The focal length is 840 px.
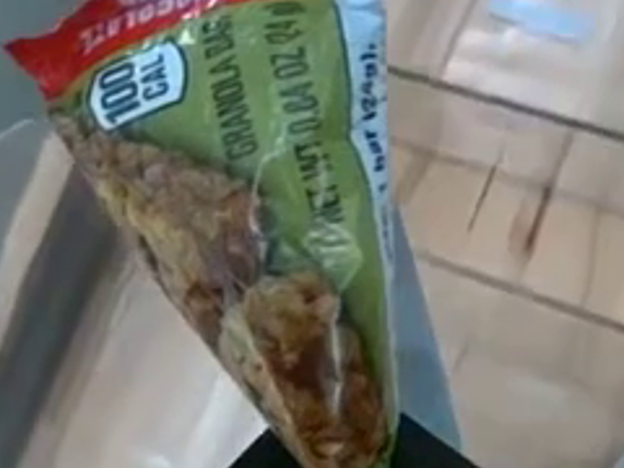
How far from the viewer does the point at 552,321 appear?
29.8 centimetres

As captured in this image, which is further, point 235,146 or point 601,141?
point 601,141

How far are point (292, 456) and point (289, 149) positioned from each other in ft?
0.104

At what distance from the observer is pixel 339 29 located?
8.6 cm

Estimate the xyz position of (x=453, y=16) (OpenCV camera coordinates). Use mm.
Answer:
(53, -82, 332)

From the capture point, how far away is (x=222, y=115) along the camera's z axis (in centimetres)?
8.6

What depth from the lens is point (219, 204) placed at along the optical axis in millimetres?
86

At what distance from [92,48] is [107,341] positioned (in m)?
0.248

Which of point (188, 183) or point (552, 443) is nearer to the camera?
point (188, 183)

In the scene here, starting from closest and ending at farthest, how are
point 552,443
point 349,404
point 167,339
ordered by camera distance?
point 349,404
point 552,443
point 167,339

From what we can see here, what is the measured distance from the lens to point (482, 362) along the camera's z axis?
0.979 feet

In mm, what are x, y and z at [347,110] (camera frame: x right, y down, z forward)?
(3, -12, 85)

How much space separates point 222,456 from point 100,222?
0.345 feet

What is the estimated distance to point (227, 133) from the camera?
3.38 inches

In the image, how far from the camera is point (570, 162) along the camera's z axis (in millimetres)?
311

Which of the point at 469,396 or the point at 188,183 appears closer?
the point at 188,183

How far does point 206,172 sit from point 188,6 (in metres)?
0.017

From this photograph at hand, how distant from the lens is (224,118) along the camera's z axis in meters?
0.086

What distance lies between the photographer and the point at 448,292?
307mm

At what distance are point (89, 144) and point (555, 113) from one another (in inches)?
10.05

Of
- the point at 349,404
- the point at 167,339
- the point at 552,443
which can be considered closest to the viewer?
the point at 349,404

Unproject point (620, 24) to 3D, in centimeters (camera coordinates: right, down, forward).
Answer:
(11.2, -7.6, 32.1)
